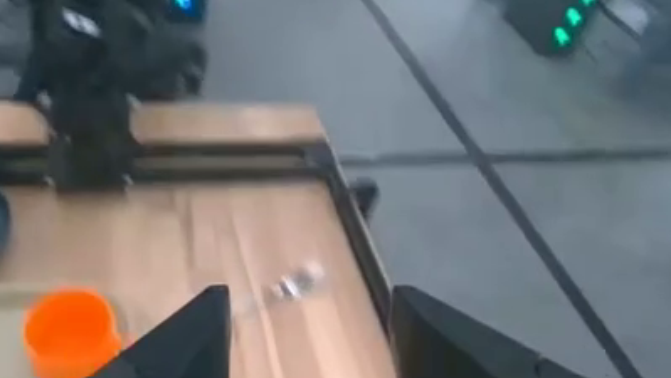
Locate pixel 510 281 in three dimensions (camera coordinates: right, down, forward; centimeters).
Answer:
(64.4, 35.1, 212.0)

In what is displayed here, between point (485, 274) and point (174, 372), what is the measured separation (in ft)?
7.054

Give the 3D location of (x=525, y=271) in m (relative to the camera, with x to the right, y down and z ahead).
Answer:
(0.719, 0.321, 2.186)

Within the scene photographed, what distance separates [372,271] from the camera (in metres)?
0.771

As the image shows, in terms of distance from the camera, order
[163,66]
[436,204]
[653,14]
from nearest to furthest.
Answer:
[163,66]
[436,204]
[653,14]

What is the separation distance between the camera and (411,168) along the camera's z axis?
2.467 metres

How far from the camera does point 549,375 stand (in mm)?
69

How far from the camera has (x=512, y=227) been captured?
7.701 feet

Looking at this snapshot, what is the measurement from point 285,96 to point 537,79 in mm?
1593

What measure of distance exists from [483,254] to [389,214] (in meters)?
0.391

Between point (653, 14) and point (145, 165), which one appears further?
point (653, 14)

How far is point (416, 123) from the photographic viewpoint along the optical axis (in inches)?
107.91

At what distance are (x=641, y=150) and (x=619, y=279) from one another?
1055 millimetres

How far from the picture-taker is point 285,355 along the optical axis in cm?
65.0

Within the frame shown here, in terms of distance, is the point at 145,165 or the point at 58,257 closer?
the point at 58,257

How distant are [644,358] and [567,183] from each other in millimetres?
902

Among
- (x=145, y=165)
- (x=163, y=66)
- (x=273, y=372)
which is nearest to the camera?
(x=163, y=66)

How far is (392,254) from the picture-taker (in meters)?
2.067

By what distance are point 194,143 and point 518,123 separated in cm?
241.6

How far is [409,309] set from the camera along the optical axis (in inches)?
3.60

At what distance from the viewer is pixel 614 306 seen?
2.172 metres

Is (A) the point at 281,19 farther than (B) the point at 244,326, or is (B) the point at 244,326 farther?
(A) the point at 281,19

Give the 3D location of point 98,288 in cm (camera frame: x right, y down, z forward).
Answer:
(-29.9, 12.5, 64.1)
